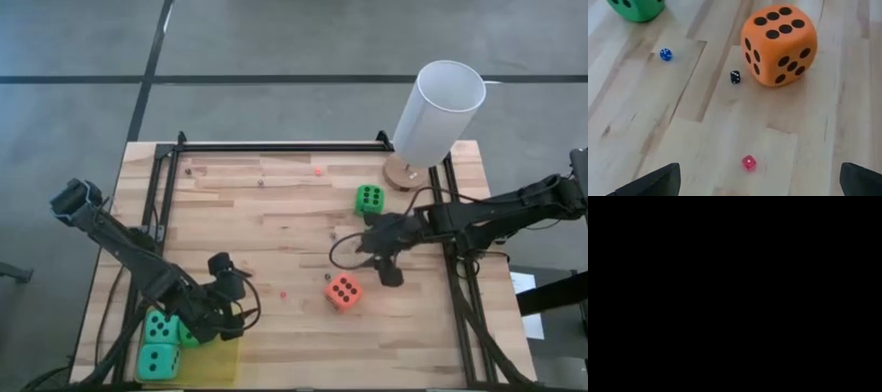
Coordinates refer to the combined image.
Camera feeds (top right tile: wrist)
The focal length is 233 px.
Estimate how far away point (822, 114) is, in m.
0.32
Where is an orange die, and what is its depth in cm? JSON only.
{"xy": [778, 44], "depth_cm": 27.8}
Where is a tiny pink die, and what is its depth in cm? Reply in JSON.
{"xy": [749, 164], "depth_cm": 27.7}
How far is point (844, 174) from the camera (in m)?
0.10
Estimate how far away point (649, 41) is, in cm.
40.3
